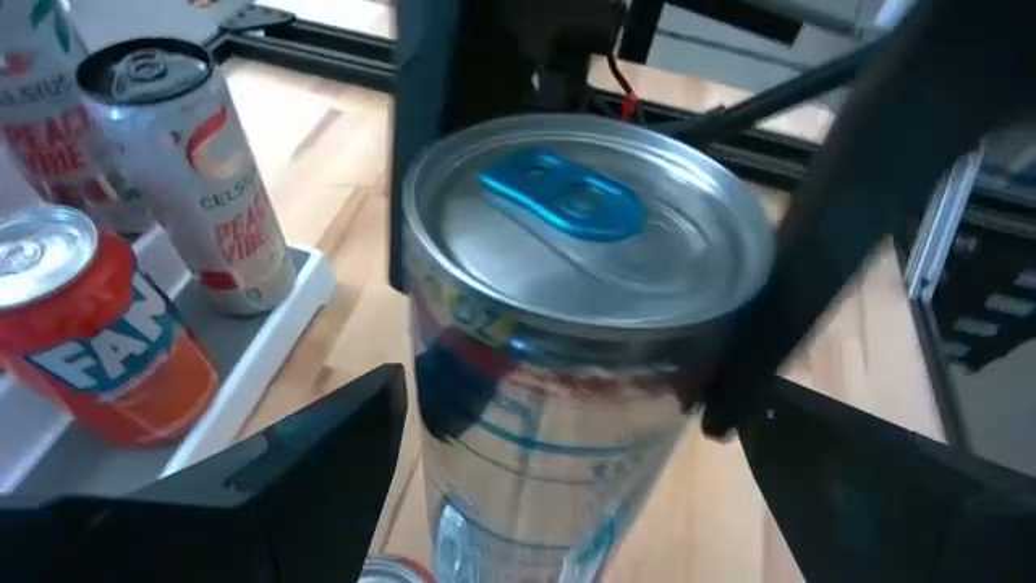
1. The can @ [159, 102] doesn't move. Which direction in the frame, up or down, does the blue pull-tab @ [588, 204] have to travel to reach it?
up
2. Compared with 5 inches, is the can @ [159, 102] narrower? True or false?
true
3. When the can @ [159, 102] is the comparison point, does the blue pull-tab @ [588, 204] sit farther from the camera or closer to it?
closer
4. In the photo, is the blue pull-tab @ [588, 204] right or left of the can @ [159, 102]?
right
